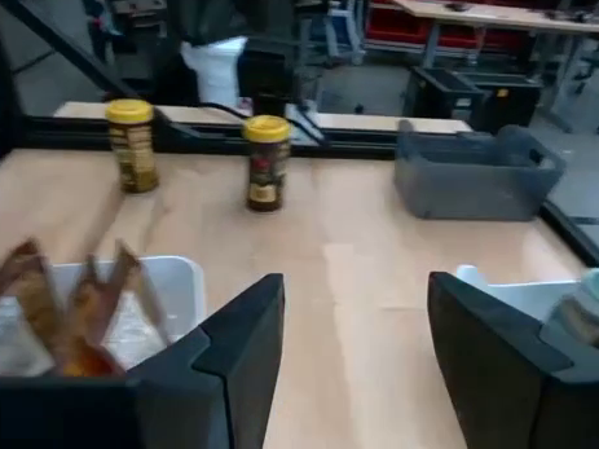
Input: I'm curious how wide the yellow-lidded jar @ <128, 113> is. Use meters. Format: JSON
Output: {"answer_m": 0.044}
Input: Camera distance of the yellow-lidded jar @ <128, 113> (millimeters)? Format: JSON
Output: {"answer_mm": 463}
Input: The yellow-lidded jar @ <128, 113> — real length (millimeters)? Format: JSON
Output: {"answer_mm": 109}
